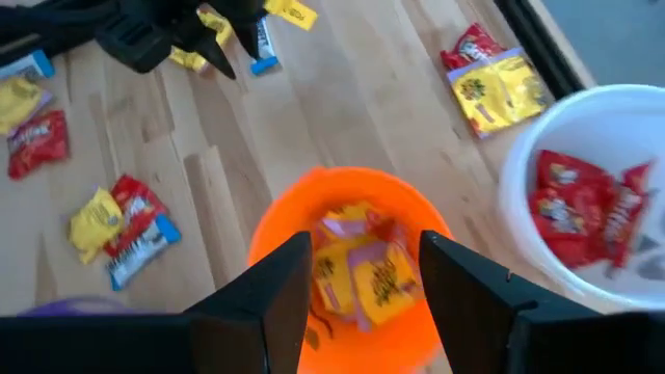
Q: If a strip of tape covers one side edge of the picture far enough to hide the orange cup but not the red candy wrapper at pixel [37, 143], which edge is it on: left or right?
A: Right
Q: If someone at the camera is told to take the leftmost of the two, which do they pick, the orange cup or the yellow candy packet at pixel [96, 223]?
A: The yellow candy packet
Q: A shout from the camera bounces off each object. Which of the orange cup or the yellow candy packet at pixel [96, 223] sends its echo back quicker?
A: The orange cup
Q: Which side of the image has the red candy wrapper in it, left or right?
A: Left
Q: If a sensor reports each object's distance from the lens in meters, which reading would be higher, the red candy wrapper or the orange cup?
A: The red candy wrapper
